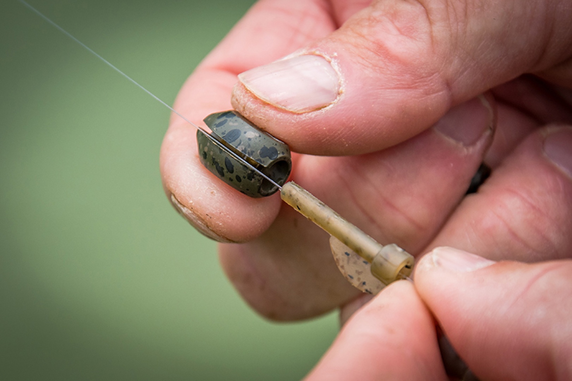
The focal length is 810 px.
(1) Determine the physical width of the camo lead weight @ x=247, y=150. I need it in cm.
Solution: roughly 0.8 cm
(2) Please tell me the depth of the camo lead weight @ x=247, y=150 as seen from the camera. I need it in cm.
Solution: roughly 10.9 cm
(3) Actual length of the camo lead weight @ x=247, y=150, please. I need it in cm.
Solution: roughly 1.4 cm
